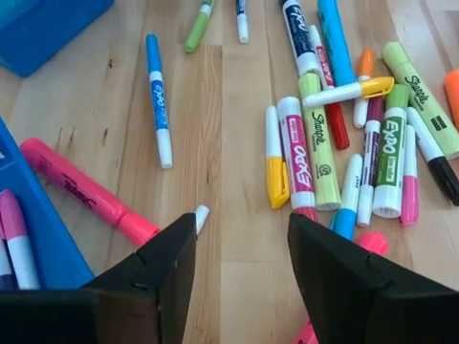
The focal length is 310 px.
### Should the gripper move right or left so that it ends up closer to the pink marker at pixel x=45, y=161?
left

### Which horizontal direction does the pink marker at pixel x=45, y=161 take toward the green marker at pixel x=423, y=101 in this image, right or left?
right

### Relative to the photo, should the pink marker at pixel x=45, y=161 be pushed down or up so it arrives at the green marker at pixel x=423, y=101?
up

